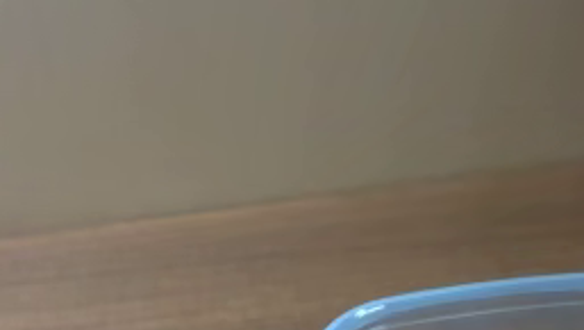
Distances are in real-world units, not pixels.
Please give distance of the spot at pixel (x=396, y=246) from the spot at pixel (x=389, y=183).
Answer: Just about 11.3 centimeters.
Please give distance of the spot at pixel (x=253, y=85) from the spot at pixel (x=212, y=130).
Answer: Just about 5.3 centimeters.
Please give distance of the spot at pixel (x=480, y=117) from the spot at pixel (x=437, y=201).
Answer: Just about 8.2 centimeters.
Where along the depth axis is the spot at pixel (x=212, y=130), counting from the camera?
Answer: Looks like 61.9 centimeters.
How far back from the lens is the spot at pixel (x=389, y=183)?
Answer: Roughly 63.2 centimeters.
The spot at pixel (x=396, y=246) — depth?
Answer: Around 52.7 centimeters.
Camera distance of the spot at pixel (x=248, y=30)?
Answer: 58.7 centimeters.
